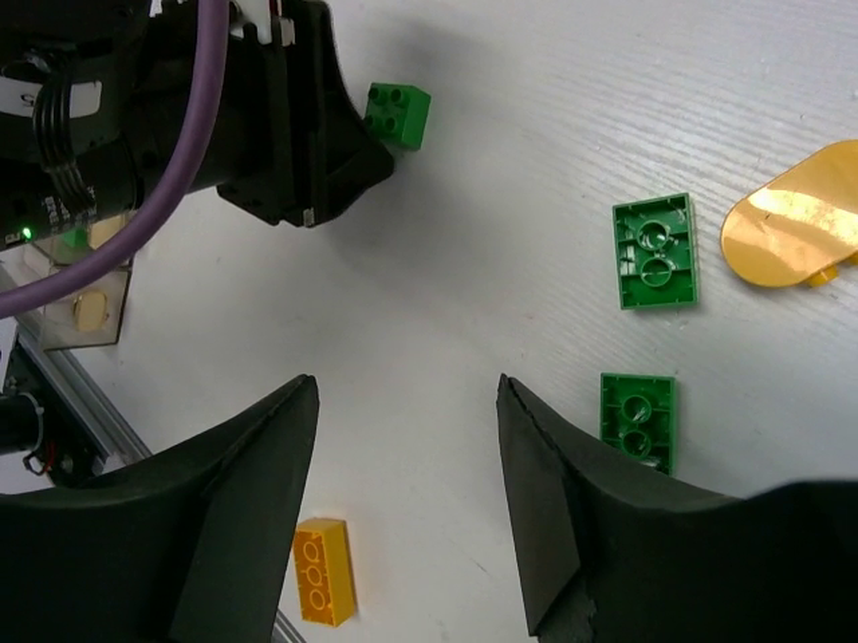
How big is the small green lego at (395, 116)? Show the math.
Real span ≈ 3.2 cm
Edge pixels: (390, 144), (402, 86)
Span in the image = sqrt((402 - 390)^2 + (144 - 86)^2) = 59 px
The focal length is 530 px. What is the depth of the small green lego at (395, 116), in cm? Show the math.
Distance = focal length * real span / span in the image = 530 * 3.2 / 59 = 28.7 cm
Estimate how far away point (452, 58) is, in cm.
30.2
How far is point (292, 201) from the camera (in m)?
0.247
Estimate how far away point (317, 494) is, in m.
0.375
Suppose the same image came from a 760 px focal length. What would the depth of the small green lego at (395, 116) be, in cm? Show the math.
Distance = focal length * real span / span in the image = 760 * 3.2 / 59 = 41.2 cm
